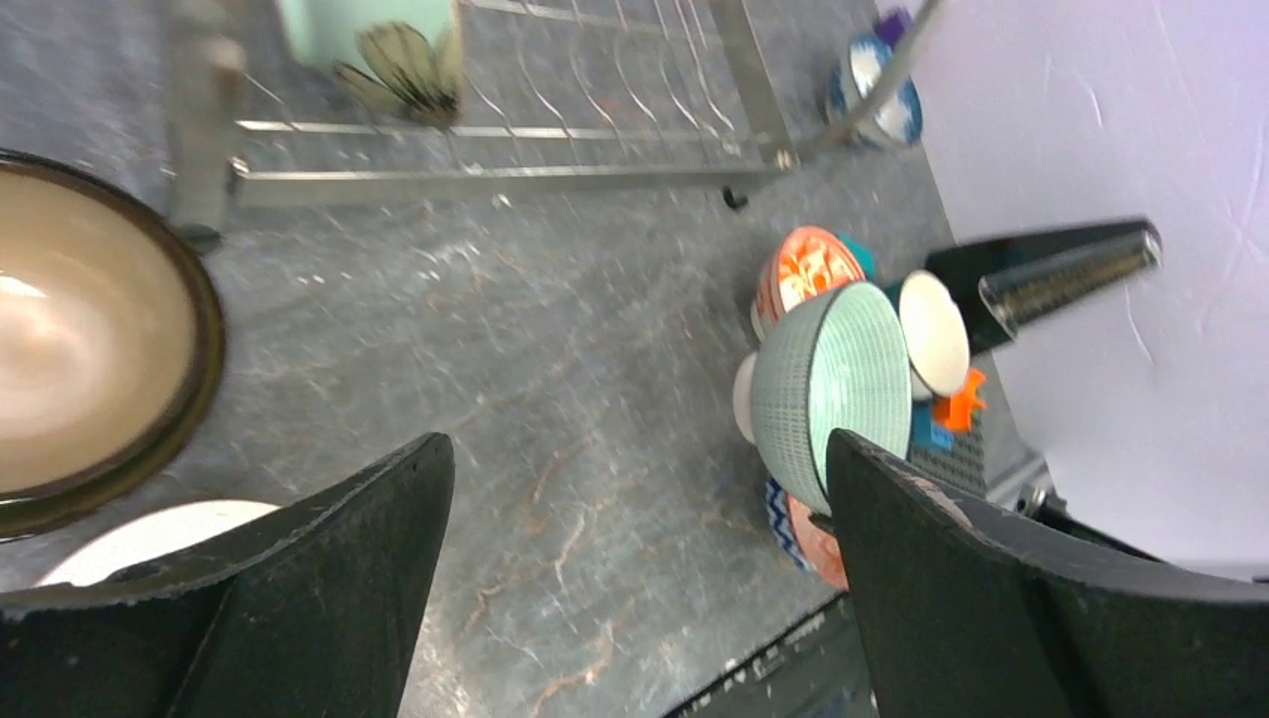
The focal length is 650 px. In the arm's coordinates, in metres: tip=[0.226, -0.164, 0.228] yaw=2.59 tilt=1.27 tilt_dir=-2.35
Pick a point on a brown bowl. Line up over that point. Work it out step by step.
Brown bowl: at (112, 322)
Where the gripper would land: (380, 513)
Offset right in the picture ≈ -0.116 m
Offset up in the picture ≈ 0.063 m
Picture right, in the arm's axes = (cos(yaw), sin(yaw)) = (cos(2.59), sin(2.59)) = (-0.852, 0.524)
Picture up, in the arm's axes = (-sin(yaw), cos(yaw)) = (-0.524, -0.852)
Move = offset right × picture right + offset up × picture up = -0.116 × (-0.852, 0.524) + 0.063 × (-0.524, -0.852) = (0.066, -0.114) m
Target = tip + move = (0.226, -0.164) + (0.066, -0.114) = (0.292, -0.278) m
Length of the move = √(0.066² + (-0.114)²) = 0.132 m
Lined up before the move (within 0.02 m)? 0.132 ≥ 0.02, so no
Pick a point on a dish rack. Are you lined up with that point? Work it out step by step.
Dish rack: at (618, 100)
Where the gripper would land: (380, 513)
Offset right in the picture ≈ 0.134 m
Offset up in the picture ≈ 0.305 m
Picture right, in the arm's axes = (cos(yaw), sin(yaw)) = (cos(2.59), sin(2.59)) = (-0.852, 0.524)
Picture up, in the arm's axes = (-sin(yaw), cos(yaw)) = (-0.524, -0.852)
Move = offset right × picture right + offset up × picture up = 0.134 × (-0.852, 0.524) + 0.305 × (-0.524, -0.852) = (-0.274, -0.190) m
Target = tip + move = (0.226, -0.164) + (-0.274, -0.190) = (-0.048, -0.354) m
Length of the move = √((-0.274)² + (-0.190)²) = 0.333 m
Lined up (within 0.02 m)? 0.333 ≥ 0.02, so no
